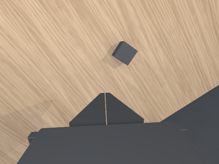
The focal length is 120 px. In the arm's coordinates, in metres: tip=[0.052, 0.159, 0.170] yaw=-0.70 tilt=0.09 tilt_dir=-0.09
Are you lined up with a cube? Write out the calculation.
Cube: pixel (124, 52)
Where the gripper would land: (99, 70)
Gap right in the image: about 0.059 m
Gap up in the image: about 0.045 m
Image right, in the arm's axes = (cos(yaw), sin(yaw)) = (cos(-0.70), sin(-0.70)) = (0.765, -0.644)
Image up, in the arm's axes = (-sin(yaw), cos(yaw)) = (0.644, 0.765)
Move = gap right * image right + gap up * image up = 0.059 * (0.765, -0.644) + 0.045 * (0.644, 0.765) = (0.074, -0.004) m
Goal = tip + move = (0.052, 0.159) + (0.074, -0.004) = (0.126, 0.155) m
Length of the move = sqrt(0.074^2 + (-0.004)^2) = 0.074 m
Lined up (within 0.02 m)? 0.074 >= 0.02, so no
